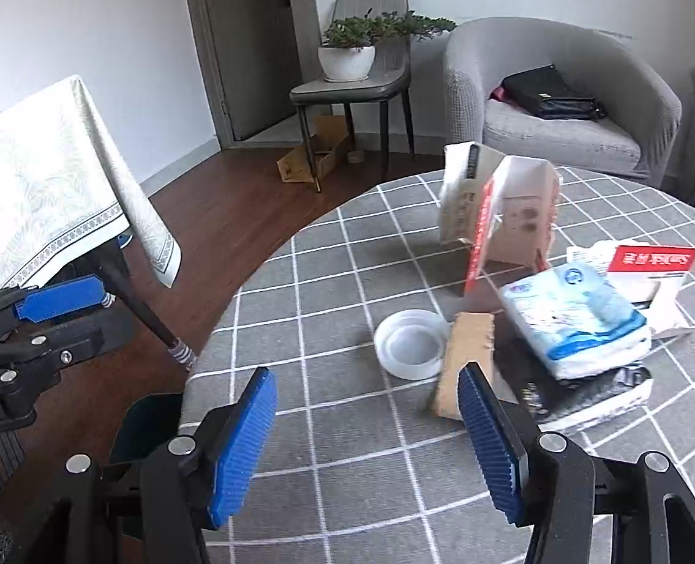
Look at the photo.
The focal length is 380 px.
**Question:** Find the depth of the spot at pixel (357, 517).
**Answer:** approximately 5.2in

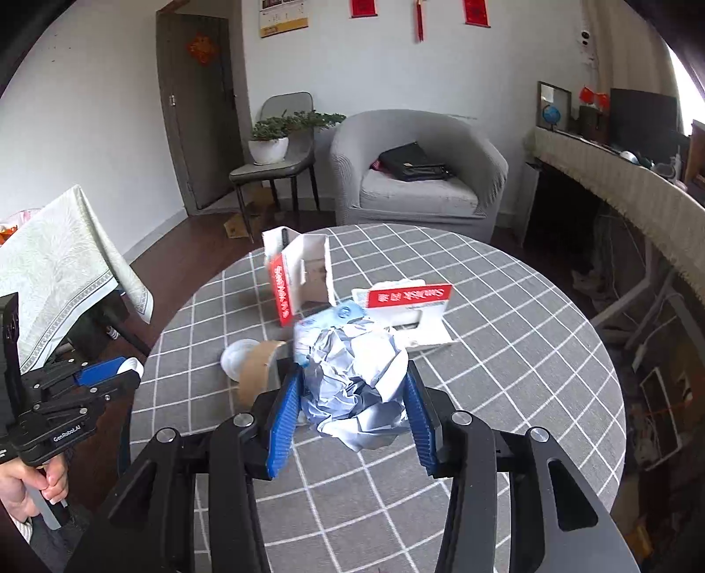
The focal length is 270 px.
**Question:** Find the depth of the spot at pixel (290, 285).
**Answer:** approximately 9.7in

